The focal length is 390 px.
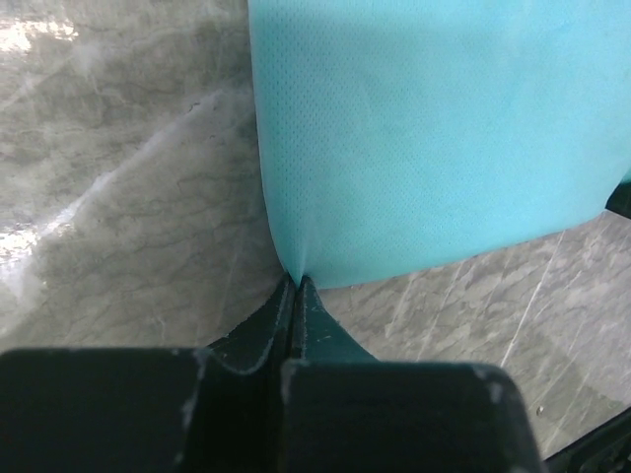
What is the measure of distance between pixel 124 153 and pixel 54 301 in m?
0.05

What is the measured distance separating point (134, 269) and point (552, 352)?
281 mm

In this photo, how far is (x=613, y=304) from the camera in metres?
0.29

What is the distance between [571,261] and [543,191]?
0.08 meters

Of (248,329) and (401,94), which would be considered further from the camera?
(401,94)

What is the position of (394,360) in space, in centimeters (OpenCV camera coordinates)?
(4.1, 6.2, 19.6)

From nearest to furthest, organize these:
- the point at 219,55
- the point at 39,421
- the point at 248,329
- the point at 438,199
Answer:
1. the point at 39,421
2. the point at 248,329
3. the point at 219,55
4. the point at 438,199

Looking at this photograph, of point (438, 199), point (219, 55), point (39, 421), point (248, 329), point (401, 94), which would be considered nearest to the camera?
point (39, 421)

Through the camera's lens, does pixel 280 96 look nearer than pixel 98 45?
No

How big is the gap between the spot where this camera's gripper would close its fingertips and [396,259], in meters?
0.05

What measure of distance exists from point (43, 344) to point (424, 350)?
170mm

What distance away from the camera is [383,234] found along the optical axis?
161 millimetres

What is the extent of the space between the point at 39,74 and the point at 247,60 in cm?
5.6

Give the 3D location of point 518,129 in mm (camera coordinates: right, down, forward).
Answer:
(91, -49, 171)

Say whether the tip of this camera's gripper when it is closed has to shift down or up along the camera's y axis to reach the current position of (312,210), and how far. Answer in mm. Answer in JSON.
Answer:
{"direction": "up", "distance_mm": 28}

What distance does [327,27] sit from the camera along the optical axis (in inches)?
4.78

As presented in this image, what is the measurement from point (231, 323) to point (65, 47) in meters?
0.10

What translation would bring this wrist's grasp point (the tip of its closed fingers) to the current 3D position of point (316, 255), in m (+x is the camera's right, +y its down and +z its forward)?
(0.007, -0.011, 0.002)

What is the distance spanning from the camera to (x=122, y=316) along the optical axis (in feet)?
0.42

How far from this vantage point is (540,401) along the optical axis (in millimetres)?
291

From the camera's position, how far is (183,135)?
0.386ft

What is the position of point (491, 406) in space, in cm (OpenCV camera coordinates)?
(1.4, 1.4, 3.1)

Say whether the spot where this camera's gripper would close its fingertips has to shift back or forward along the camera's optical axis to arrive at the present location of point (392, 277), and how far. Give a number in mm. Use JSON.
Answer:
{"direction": "forward", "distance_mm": 28}

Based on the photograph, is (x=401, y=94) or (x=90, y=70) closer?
(x=90, y=70)

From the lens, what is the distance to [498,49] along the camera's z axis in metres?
0.15

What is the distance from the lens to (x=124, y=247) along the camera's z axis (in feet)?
0.40

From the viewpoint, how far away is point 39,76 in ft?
0.32
